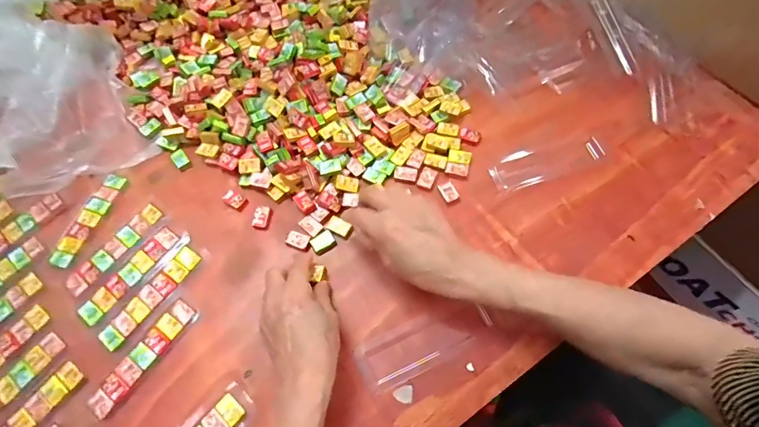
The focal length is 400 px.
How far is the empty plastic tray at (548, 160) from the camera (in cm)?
45.9
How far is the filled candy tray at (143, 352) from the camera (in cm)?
38.5
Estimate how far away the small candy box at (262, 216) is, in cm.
44.8
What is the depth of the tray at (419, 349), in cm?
38.6
